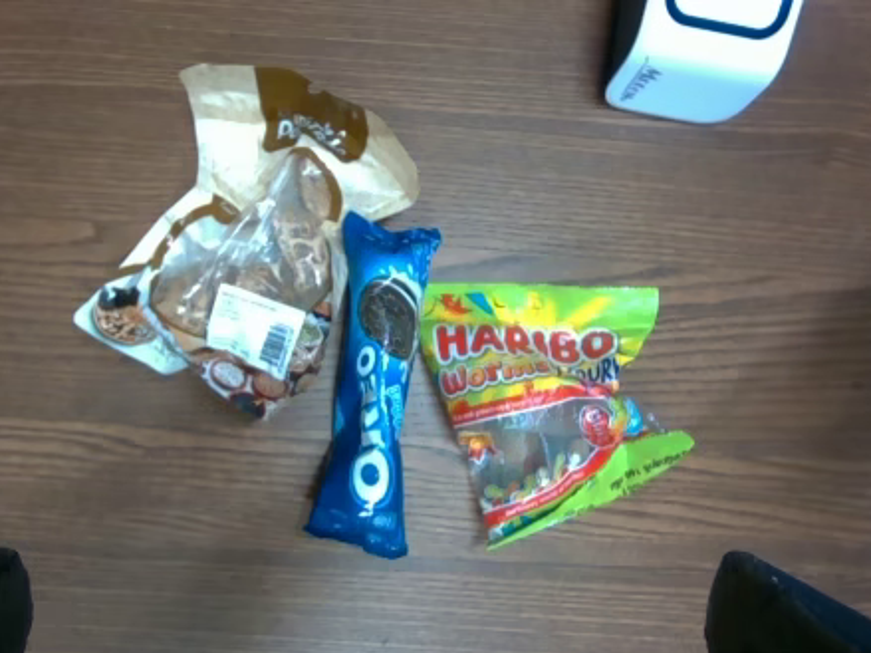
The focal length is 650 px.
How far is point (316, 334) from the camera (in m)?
0.36
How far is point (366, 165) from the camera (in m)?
0.37
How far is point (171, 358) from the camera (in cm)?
36.5
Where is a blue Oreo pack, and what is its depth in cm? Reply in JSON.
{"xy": [360, 517], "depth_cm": 36.0}
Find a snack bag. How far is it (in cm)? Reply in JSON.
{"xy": [530, 346], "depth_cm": 38.9}
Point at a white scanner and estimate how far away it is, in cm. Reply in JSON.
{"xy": [699, 48], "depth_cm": 36.9}
